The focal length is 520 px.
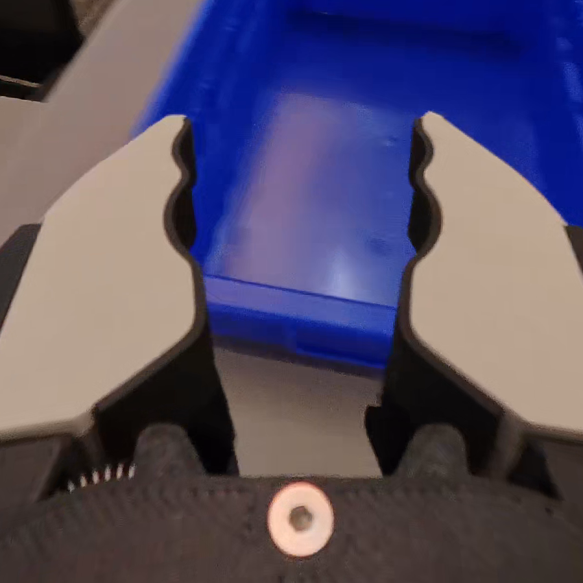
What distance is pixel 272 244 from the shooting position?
288 millimetres

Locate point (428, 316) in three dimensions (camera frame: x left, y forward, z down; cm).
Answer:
(-1.9, 7.6, 0.3)

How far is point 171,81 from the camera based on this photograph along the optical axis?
0.208 metres

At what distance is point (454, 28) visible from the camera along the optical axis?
37.4 centimetres

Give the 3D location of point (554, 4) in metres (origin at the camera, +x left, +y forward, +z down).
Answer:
(-0.178, 0.314, -0.191)

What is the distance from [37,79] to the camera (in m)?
1.035

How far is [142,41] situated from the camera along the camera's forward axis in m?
0.366

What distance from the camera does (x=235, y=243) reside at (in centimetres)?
28.8

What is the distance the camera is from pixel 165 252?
85 millimetres

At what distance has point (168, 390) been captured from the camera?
0.075m

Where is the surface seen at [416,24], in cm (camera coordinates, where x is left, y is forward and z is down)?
(-9.9, 37.6, -21.0)

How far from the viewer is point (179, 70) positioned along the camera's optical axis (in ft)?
0.701
